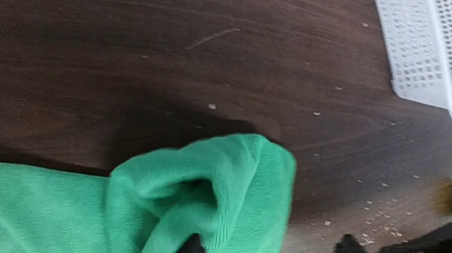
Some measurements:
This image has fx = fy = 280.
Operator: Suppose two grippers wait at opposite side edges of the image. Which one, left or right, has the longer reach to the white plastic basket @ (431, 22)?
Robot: left
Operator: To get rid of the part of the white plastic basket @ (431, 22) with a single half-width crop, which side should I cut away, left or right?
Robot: right
